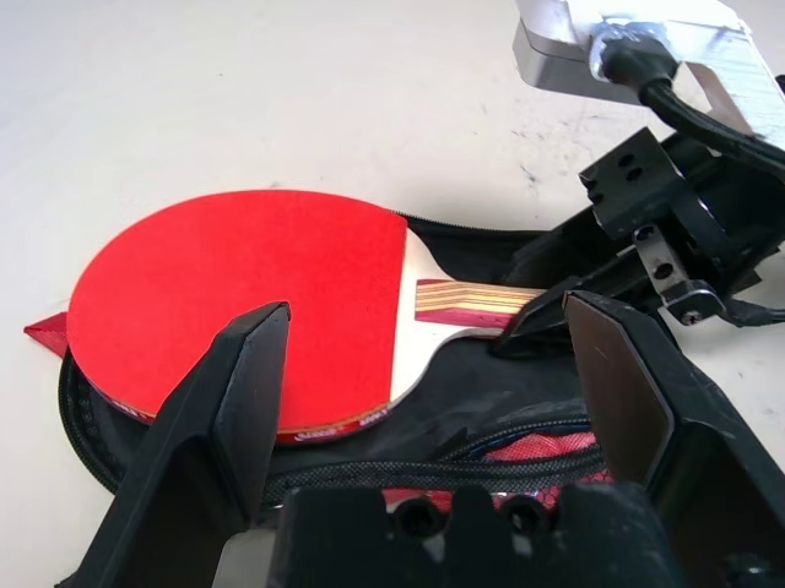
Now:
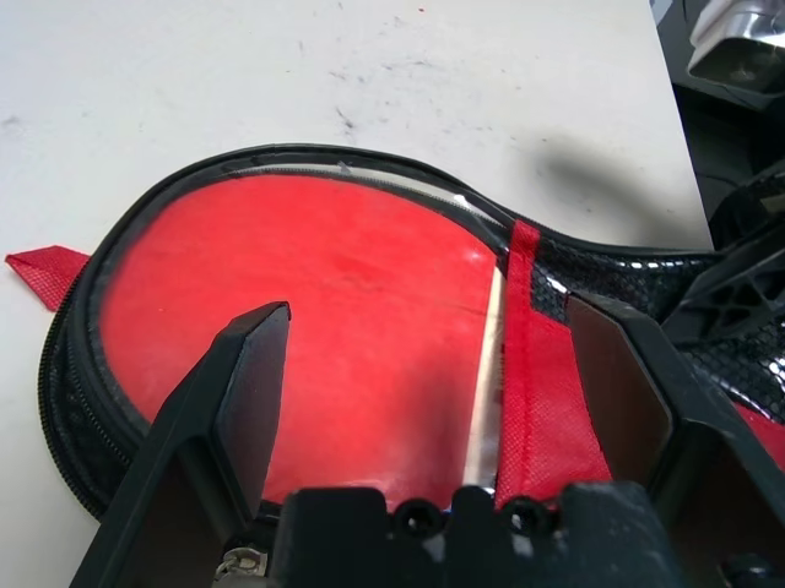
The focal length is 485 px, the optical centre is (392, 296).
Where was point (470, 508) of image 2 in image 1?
on the gripper
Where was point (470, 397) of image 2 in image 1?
hidden
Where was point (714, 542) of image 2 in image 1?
on the gripper
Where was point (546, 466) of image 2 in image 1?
hidden
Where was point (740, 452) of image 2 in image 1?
on the gripper
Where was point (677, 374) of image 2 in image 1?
on the gripper
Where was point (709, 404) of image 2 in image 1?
on the gripper
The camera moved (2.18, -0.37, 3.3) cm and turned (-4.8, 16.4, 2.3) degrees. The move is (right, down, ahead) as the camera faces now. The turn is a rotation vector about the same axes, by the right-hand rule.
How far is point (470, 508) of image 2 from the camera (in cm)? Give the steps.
In image 1: it moves with the camera, so can't triangulate
Depth by eye ≈ 6.1 cm
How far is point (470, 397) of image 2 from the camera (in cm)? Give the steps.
In image 1: hidden, so can't triangulate
Depth by eye ≈ 19.4 cm
